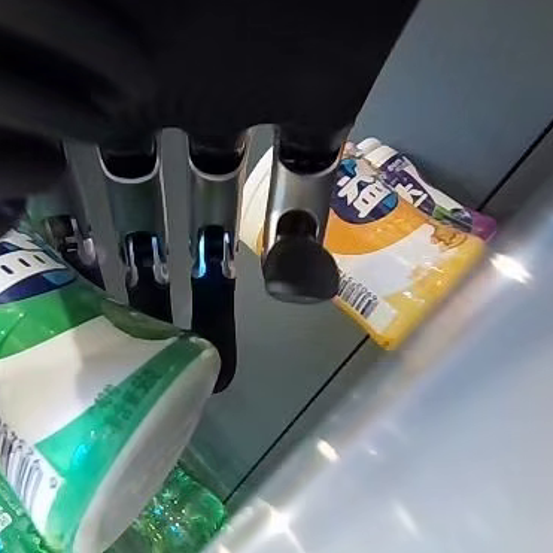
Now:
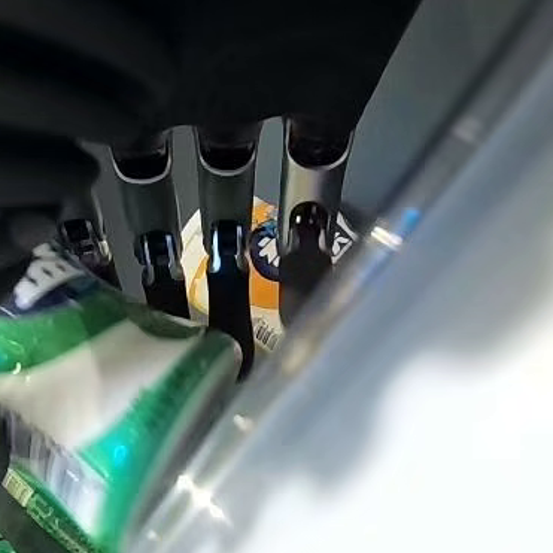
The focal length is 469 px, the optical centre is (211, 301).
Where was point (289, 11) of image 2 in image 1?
on the gripper
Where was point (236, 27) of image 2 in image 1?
on the gripper
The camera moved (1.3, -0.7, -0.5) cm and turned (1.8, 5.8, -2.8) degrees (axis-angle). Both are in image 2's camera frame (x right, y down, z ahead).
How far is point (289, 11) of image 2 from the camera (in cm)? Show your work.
Same point in image 1: it moves with the camera, so can't triangulate
Depth by eye ~ 5.5 cm
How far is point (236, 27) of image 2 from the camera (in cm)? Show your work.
Same point in image 1: it moves with the camera, so can't triangulate
Depth by eye ~ 5.5 cm
